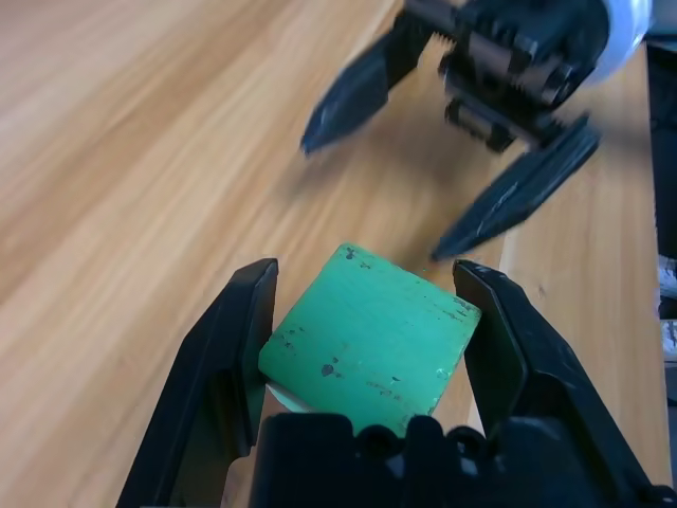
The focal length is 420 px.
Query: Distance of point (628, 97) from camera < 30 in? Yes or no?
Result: Yes
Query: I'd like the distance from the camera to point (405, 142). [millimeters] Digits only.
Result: 280
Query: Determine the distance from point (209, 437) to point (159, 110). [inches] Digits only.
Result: 10.1
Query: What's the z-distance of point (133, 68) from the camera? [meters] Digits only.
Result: 0.293
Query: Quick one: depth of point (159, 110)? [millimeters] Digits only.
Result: 273
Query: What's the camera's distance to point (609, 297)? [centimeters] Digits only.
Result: 22.9
